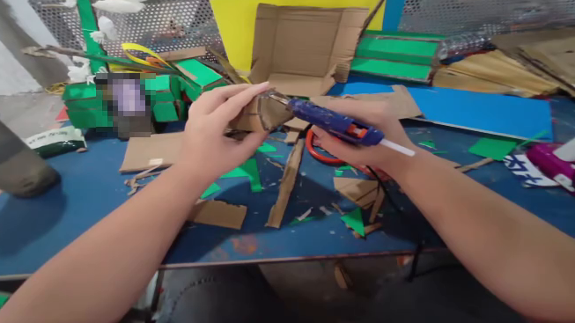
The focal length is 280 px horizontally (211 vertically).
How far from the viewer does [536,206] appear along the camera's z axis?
43.5 cm

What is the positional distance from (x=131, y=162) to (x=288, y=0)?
0.549m

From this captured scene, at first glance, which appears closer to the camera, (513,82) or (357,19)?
(357,19)

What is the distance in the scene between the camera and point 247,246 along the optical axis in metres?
0.364

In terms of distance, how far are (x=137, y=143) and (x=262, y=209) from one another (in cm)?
28.5

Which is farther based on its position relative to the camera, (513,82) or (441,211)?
(513,82)

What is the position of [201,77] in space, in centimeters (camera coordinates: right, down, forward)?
(-17.2, -21.8, 50.1)

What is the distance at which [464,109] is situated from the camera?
21.67 inches

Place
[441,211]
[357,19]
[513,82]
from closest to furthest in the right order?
[441,211], [357,19], [513,82]

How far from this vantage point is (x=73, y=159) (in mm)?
469

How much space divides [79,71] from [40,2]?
0.807 feet

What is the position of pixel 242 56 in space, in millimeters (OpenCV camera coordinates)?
(-106, -325, 594)

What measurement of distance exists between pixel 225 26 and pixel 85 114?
38.6cm

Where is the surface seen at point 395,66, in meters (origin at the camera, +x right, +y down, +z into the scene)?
(0.225, -0.269, 0.590)

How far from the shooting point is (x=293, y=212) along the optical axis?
398 millimetres

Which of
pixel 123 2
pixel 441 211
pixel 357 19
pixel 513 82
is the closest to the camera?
pixel 441 211

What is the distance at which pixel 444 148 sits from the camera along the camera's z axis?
496mm

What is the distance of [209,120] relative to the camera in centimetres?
28.0

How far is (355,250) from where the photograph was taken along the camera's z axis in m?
0.374

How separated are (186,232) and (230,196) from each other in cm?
8.4

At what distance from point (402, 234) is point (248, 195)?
203 millimetres

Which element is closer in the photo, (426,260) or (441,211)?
(441,211)

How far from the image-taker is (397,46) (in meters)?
0.562
